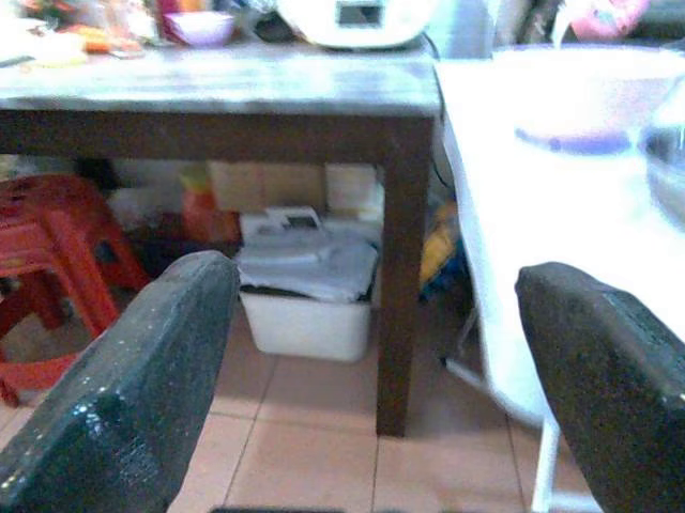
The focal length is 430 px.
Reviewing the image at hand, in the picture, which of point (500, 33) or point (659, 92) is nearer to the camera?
point (659, 92)

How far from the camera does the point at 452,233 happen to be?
2.951ft

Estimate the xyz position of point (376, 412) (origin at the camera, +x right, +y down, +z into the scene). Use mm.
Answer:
(73, 360, 963)

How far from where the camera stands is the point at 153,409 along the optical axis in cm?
6.3

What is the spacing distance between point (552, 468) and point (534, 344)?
711 mm

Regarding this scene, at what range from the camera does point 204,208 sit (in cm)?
123.1

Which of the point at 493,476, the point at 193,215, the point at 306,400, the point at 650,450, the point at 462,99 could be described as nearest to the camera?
the point at 650,450

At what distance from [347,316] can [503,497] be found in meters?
0.462

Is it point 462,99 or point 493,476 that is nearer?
point 462,99

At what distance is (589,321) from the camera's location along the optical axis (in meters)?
0.074

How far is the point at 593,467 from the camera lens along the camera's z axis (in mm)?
75

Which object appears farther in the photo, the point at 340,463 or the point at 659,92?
the point at 340,463

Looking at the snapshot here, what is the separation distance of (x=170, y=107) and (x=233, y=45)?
523mm

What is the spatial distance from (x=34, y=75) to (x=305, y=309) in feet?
2.198

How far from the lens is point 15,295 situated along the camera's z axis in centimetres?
112.8

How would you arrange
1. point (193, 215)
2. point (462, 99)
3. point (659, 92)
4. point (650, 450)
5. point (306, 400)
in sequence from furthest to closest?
point (193, 215) → point (306, 400) → point (462, 99) → point (659, 92) → point (650, 450)

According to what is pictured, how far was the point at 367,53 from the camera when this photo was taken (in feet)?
2.701

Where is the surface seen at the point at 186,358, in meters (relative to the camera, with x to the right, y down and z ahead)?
(-0.026, 0.018, 0.073)

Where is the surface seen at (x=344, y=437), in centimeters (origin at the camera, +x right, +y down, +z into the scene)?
(0.1, 39.6, 91.5)

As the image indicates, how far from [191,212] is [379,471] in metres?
0.838

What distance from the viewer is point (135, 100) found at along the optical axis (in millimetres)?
551

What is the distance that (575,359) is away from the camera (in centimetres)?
7.8

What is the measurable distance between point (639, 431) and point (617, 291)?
0.025 m
